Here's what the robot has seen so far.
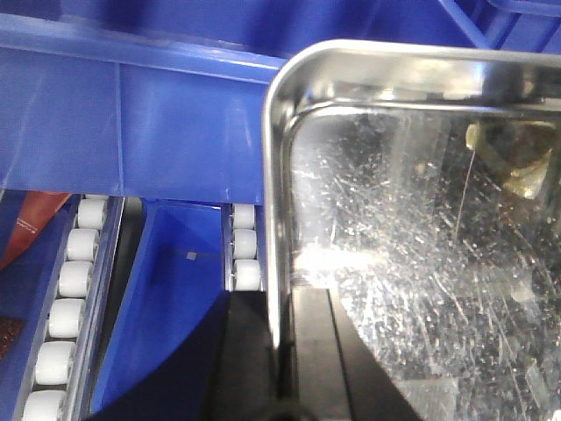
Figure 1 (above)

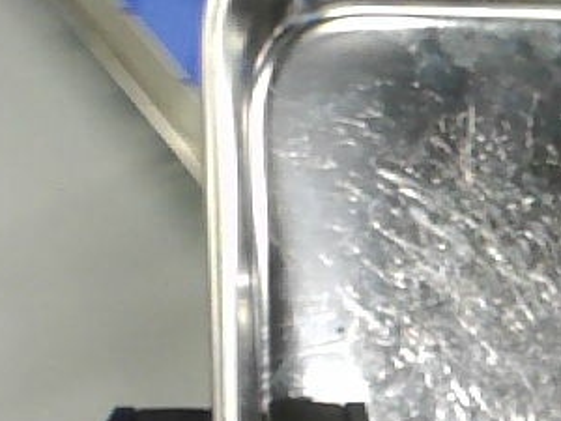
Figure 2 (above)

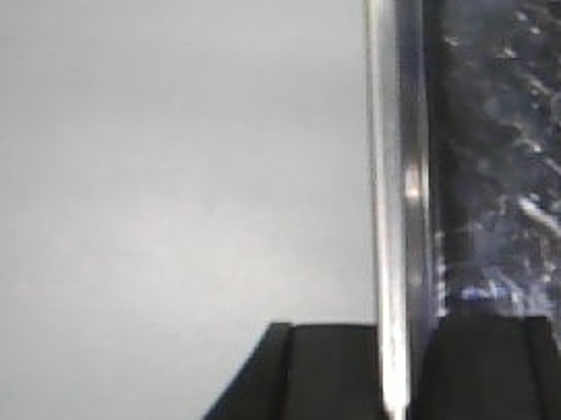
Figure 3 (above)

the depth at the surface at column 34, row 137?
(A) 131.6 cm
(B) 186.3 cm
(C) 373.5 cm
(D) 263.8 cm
(A)
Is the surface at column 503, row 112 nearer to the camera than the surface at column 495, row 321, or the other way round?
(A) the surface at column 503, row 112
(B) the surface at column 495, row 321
(B)
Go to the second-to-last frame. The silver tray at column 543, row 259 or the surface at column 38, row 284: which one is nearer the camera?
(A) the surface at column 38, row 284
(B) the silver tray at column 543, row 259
(B)
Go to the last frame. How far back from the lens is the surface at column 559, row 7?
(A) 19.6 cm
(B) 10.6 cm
(A)
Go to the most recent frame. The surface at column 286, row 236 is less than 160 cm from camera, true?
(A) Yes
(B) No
(A)
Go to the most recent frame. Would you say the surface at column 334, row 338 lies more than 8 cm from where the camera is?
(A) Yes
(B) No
(A)
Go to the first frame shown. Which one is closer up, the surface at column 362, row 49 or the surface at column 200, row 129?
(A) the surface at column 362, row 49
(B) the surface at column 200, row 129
(A)
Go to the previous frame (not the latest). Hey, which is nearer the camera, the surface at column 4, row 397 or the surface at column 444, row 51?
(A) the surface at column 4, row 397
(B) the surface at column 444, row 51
(B)
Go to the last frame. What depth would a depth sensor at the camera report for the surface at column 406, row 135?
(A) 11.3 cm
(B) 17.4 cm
(B)
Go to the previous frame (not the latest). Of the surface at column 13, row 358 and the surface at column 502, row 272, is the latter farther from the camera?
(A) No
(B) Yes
(A)
